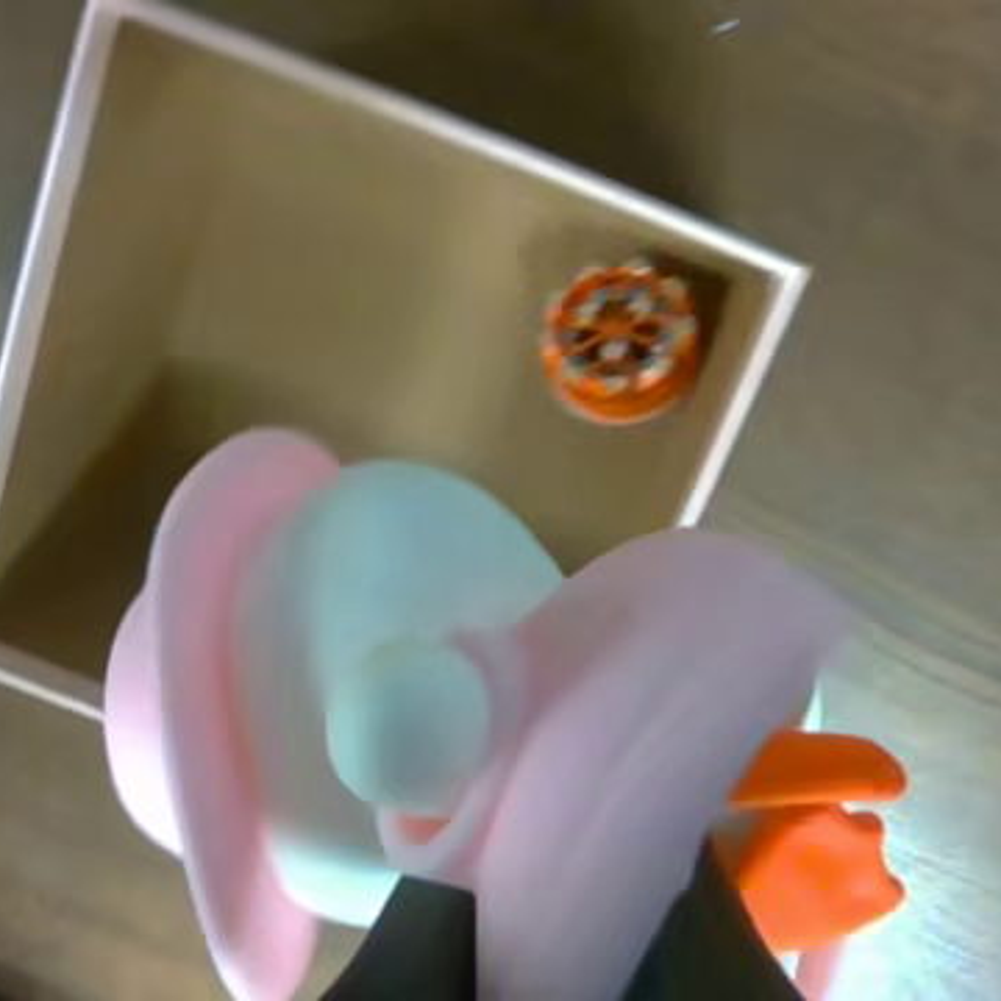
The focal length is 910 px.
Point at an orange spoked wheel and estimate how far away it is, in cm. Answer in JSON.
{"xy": [618, 337], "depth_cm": 29.3}
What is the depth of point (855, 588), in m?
0.343
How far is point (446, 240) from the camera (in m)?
0.322
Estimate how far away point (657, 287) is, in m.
0.294
